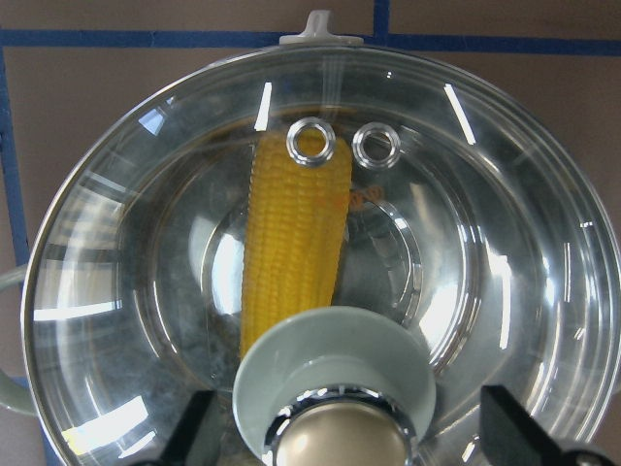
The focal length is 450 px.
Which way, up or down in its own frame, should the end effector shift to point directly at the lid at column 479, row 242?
up
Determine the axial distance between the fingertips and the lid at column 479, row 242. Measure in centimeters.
8.9cm
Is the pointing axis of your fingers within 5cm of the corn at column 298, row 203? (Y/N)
N
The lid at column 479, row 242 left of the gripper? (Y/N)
N
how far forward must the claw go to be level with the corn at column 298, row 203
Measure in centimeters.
5.7cm
